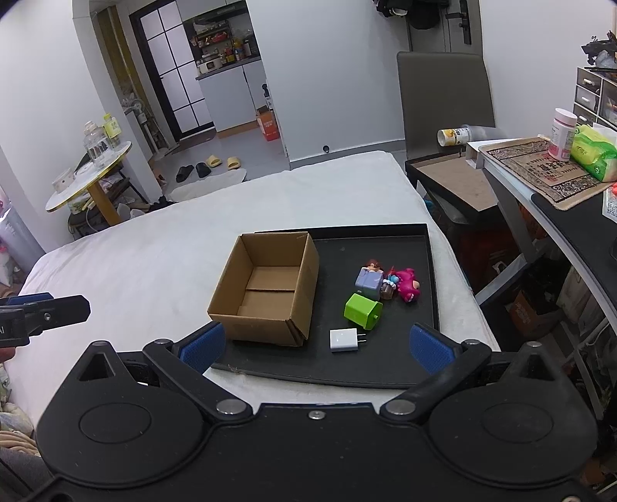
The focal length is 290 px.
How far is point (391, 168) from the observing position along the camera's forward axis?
813mm

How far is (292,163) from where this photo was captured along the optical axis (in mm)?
1812

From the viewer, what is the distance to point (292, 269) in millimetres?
593

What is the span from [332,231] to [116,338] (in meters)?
0.592

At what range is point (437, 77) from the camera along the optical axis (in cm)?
75.8

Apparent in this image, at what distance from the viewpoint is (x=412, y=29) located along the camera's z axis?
1.100 meters

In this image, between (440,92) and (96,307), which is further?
(440,92)

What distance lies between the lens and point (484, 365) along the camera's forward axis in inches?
3.00

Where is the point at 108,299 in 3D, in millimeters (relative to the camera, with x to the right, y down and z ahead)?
(-610, 113, 662)

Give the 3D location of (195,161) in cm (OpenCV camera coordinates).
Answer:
(-111.3, -89.6, 231.0)

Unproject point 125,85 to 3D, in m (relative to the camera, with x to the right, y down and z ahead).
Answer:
(-2.187, -1.982, 2.211)

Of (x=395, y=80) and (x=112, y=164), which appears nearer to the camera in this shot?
(x=112, y=164)

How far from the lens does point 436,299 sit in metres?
0.457

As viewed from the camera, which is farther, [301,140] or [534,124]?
[301,140]

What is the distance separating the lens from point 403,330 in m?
0.456

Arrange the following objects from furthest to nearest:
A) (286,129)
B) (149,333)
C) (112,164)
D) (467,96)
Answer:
(286,129) → (112,164) → (467,96) → (149,333)

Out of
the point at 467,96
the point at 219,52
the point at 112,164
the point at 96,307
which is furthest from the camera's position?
the point at 219,52

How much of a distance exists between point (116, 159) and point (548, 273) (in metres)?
1.599

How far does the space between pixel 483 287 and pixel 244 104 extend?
2.545 meters

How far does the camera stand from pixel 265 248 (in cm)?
58.2

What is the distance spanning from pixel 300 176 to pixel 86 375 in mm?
886

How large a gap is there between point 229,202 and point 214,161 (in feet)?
4.864

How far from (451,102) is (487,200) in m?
0.424
